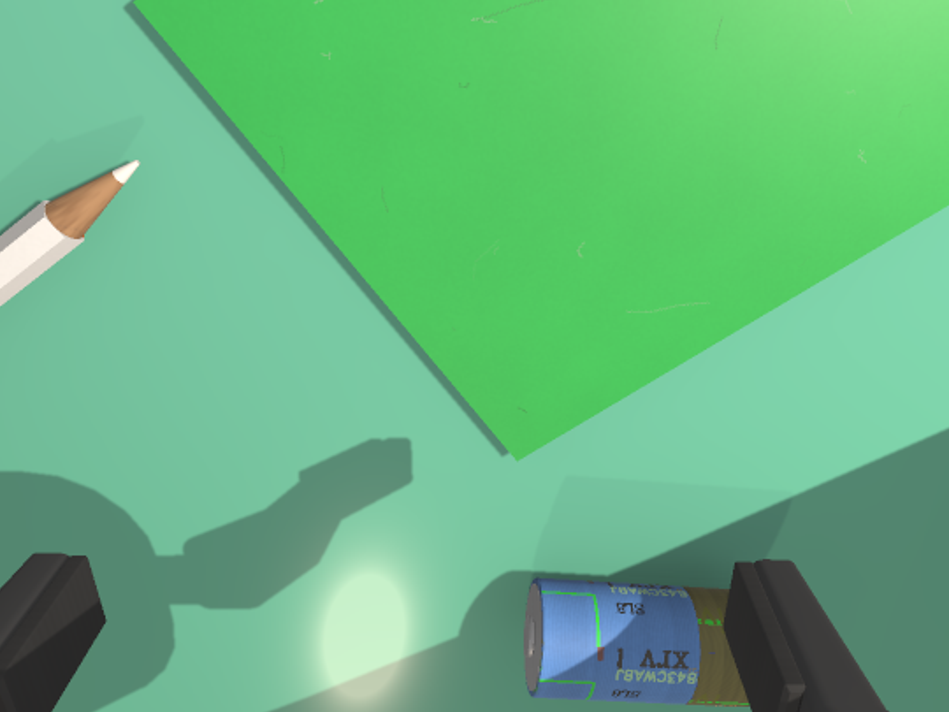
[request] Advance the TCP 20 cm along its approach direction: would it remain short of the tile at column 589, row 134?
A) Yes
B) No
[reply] B
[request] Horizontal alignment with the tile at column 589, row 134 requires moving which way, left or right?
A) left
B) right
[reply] B
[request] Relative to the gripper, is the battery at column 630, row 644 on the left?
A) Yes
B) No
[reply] B
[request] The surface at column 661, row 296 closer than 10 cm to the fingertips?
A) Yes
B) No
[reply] A
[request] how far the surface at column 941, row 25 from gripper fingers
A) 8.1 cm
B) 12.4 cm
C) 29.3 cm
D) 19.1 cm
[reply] B
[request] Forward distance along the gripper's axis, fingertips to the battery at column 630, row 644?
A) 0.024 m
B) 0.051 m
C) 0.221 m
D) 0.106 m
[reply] B
